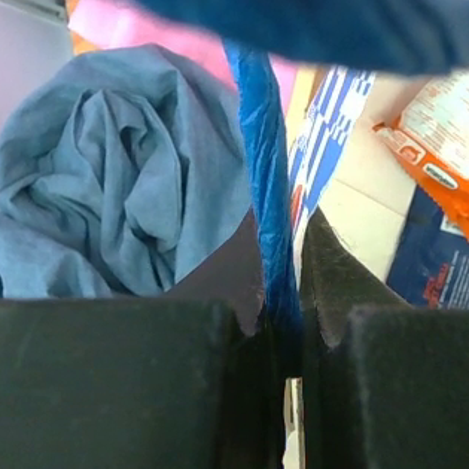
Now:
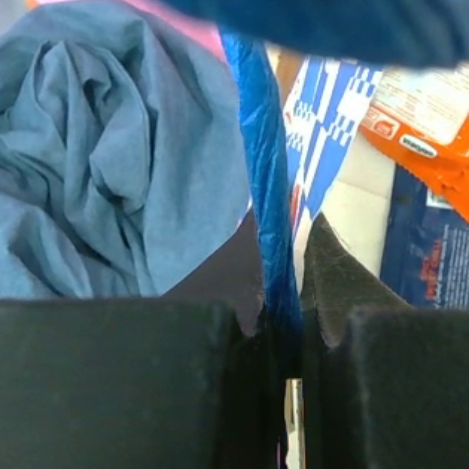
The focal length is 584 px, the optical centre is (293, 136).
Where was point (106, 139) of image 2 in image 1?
[140, 185]
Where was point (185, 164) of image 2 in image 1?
[215, 209]
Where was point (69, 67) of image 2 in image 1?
[106, 116]
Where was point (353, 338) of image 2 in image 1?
on the gripper
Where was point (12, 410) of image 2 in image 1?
on the gripper
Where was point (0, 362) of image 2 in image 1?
on the gripper
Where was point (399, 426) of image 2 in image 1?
on the gripper
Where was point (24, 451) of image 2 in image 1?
on the gripper
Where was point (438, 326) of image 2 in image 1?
on the gripper
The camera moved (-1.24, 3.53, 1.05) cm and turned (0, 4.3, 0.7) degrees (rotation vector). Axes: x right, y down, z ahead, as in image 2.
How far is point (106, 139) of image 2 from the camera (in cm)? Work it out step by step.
In image 1: (140, 185)
Lens distortion: small
Corrected for the turn = (140, 185) rotated by (0, -4.3, -0.7) degrees = (93, 188)
Shift in y = 188 - 139 = 49 px
Pixels from centre = 188 - 136 = 52 px
Depth = (focal length × move down - pixels from centre × move ahead) / shift = (584 × 3.53 - 52 × 1.05) / 49 = (2061.52 - 54.6) / 49 = 2006.92 / 49 = 41.0 cm
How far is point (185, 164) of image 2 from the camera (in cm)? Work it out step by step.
In image 1: (215, 209)
Lens distortion: small
Corrected for the turn = (215, 209) rotated by (0, -4.3, -0.7) degrees = (171, 211)
Shift in y = 211 - 164 = 47 px
Pixels from centre = 211 - 136 = 75 px
Depth = (focal length × move down - pixels from centre × move ahead) / shift = (584 × 3.53 - 75 × 1.05) / 47 = (2061.52 - 78.75) / 47 = 1982.77 / 47 = 42.2 cm
